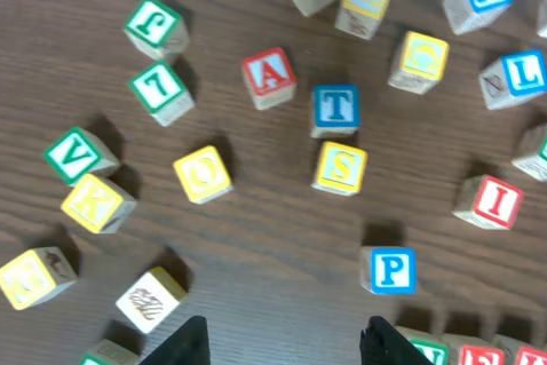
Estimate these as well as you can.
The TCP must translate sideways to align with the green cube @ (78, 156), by 13.7 cm to the left.
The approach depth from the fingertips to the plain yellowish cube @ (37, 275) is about 12.6 cm.
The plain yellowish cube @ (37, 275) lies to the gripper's left.
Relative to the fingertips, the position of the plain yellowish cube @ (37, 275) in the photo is higher.
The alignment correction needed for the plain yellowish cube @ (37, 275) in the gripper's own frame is 16.0 cm to the left and 7.5 cm down.
